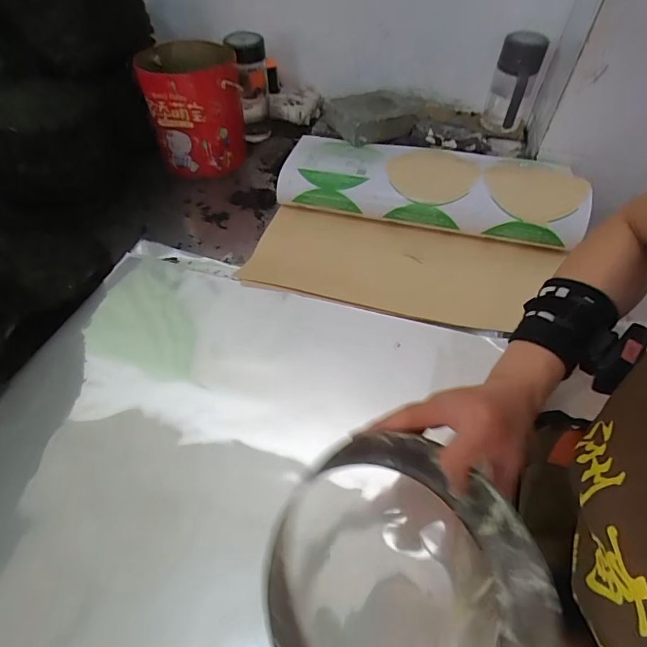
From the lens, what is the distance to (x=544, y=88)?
84.7 centimetres

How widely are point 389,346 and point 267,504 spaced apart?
0.795 feet

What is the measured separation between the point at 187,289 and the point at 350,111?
462 mm

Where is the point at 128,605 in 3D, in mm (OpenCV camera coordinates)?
(-173, 251, 369)

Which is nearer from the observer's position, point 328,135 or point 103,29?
point 103,29

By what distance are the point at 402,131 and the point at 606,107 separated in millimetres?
349

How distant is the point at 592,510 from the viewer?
10.08 inches

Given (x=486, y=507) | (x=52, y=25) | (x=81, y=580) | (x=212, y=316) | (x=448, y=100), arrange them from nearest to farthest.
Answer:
(x=486, y=507), (x=81, y=580), (x=212, y=316), (x=52, y=25), (x=448, y=100)

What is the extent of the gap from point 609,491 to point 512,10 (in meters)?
0.800

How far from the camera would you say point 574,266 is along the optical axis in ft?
1.343

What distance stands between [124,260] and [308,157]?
35.3 cm

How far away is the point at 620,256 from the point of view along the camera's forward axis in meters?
0.393

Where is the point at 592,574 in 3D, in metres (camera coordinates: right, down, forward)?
(0.167, 0.155, 0.256)

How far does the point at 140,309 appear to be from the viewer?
22.89 inches

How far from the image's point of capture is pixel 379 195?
687 millimetres

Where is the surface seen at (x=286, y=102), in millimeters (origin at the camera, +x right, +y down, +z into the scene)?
(-86, -510, 956)

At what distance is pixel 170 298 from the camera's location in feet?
1.968

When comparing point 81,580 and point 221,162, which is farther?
point 221,162

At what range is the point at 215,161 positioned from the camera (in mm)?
780

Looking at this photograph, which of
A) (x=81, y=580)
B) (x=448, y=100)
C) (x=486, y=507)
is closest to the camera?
(x=486, y=507)

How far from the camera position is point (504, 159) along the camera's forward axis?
75.0 cm

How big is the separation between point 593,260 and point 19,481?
0.693 meters

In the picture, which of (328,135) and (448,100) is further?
(448,100)
